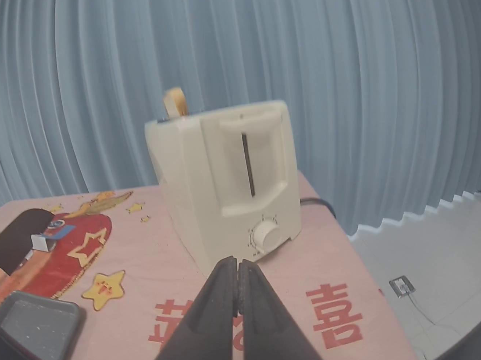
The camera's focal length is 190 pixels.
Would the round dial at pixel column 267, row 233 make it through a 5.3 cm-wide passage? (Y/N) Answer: Y.
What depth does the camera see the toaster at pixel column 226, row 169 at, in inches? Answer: About 6.1 in.
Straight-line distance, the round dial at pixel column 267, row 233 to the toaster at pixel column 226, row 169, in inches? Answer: About 2.8 in.
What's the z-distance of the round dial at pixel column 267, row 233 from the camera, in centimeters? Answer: About 16.8 cm.
